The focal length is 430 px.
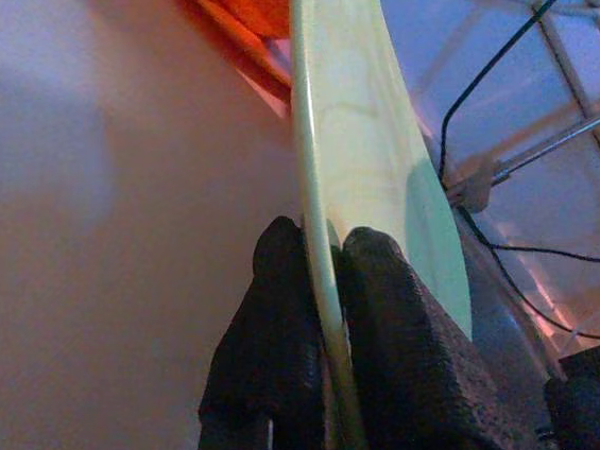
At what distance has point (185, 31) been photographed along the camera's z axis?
22.6 centimetres

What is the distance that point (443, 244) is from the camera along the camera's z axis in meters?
0.233

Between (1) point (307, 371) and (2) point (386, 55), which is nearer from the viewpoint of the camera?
(1) point (307, 371)

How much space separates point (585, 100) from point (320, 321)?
0.600 m

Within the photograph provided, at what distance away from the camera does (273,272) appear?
72 mm

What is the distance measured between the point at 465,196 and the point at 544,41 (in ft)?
0.655

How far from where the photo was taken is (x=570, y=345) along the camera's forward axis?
68.2cm

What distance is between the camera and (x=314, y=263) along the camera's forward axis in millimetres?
71

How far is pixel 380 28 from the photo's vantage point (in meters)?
0.186

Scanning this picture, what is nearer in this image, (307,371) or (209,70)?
(307,371)

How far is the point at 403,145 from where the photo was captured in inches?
8.10

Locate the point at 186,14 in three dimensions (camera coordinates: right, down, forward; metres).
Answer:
(-0.065, -0.119, 0.235)

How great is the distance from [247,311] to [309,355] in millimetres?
13

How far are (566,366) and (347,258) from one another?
734mm

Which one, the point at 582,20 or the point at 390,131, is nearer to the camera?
the point at 390,131

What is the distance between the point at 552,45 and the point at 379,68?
42.5 cm

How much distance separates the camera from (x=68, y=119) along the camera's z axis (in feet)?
0.424

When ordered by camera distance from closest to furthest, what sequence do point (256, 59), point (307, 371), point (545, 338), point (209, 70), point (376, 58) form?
point (307, 371) → point (376, 58) → point (209, 70) → point (256, 59) → point (545, 338)

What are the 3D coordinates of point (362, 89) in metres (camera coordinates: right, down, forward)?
(0.024, -0.053, 0.166)

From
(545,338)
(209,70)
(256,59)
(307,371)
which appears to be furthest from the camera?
(545,338)

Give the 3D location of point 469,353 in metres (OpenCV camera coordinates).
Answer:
(0.025, 0.019, 0.063)

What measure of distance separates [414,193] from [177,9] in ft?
0.537

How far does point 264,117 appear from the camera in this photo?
0.836 feet
